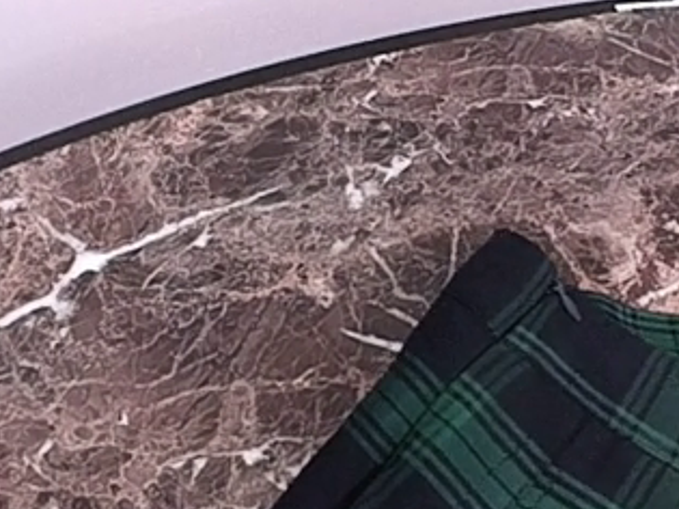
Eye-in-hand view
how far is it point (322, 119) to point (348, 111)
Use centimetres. Just about 1.5 centimetres.
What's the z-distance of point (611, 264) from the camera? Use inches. Approximately 13.5 inches.
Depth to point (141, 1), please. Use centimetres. Maybe 38.2 centimetres.
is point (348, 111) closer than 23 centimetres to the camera no
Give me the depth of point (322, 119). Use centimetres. Roughly 39.9 centimetres.
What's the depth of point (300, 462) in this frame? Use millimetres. Depth: 290 millimetres.
